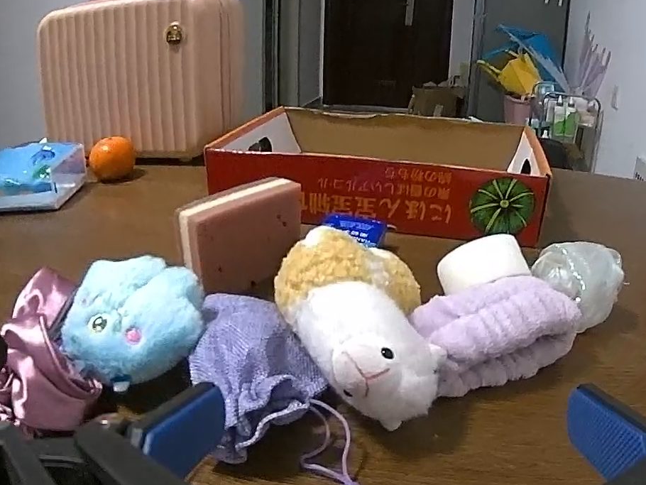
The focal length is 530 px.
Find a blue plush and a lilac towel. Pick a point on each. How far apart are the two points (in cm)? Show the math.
Blue plush: at (134, 319), depth ≈ 26.4 cm
Lilac towel: at (505, 329), depth ≈ 28.6 cm
Gap in the image plane ≈ 20.4 cm
Depth gap = 28.6 − 26.4 = 2.2 cm
Total distance = √(gap in the image plane² + depth gap²) = √(20.4² + 2.2²) = 20.5 cm
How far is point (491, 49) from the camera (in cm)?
286.0
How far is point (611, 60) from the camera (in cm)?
186.6
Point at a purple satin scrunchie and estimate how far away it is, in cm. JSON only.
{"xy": [40, 393], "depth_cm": 21.9}
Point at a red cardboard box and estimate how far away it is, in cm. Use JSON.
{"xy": [441, 178], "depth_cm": 45.9}
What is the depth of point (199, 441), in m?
0.110
